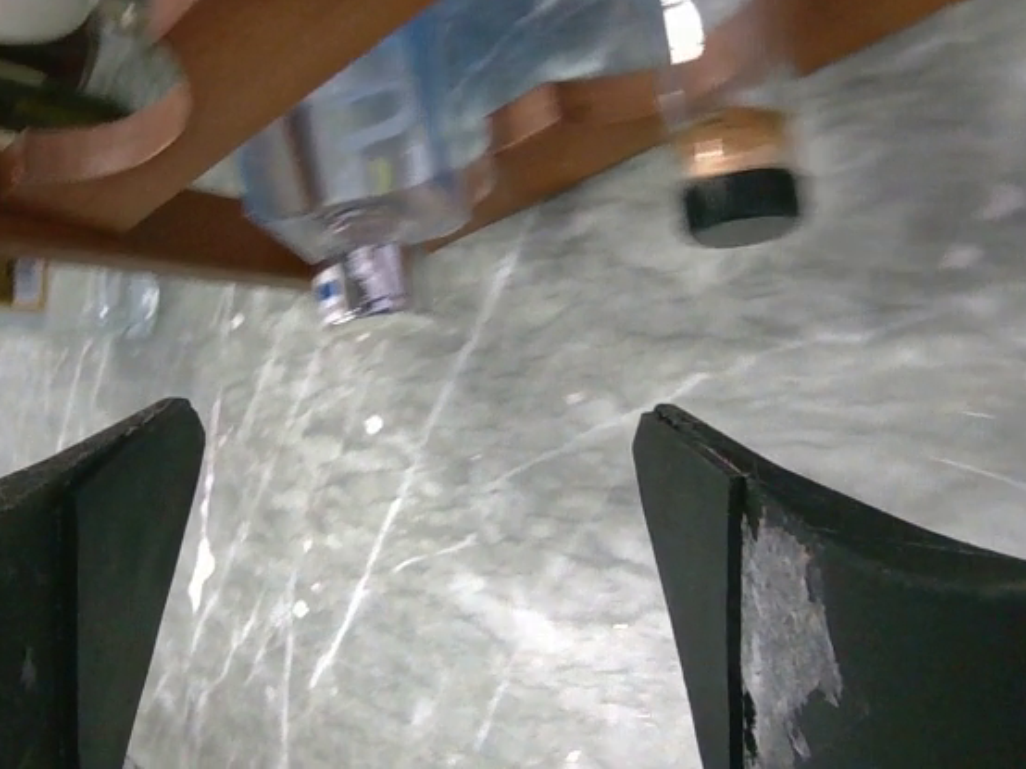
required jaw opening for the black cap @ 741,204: 1 inch
